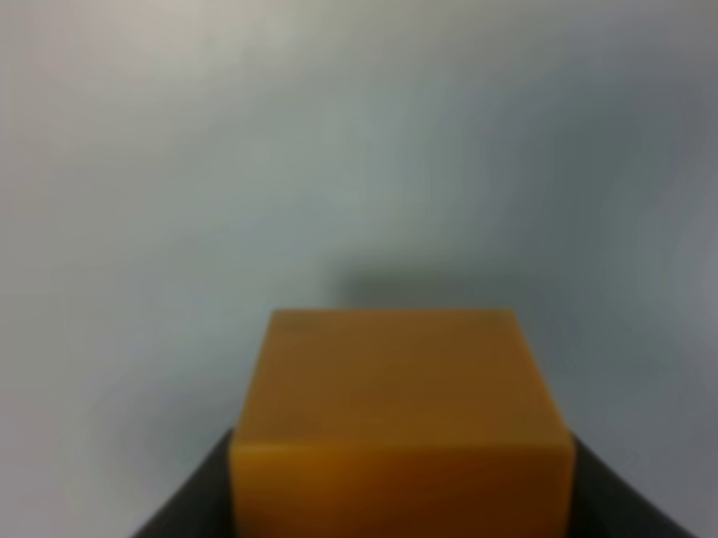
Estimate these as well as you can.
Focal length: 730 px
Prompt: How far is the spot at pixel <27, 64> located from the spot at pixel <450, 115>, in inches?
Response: 3.3 in.

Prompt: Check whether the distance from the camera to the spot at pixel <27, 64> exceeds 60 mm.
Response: Yes.

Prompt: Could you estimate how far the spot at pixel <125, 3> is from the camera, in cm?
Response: 14.4 cm.

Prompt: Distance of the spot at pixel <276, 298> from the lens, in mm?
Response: 159 mm.

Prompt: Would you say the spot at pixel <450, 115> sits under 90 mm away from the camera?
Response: No.

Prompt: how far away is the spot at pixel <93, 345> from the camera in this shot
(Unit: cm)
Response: 16.3 cm.

